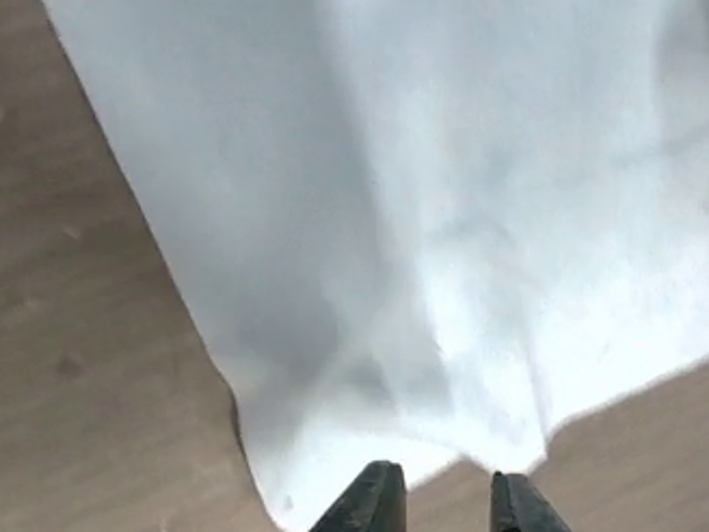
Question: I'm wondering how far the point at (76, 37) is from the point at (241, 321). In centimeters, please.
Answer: 4.9 centimetres.

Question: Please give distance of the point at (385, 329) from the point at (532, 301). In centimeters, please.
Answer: 2.9 centimetres.

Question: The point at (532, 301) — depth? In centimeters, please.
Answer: 16.9 centimetres.

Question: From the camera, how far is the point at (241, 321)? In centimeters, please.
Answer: 14.7 centimetres.

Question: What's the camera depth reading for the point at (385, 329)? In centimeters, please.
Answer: 16.0 centimetres.

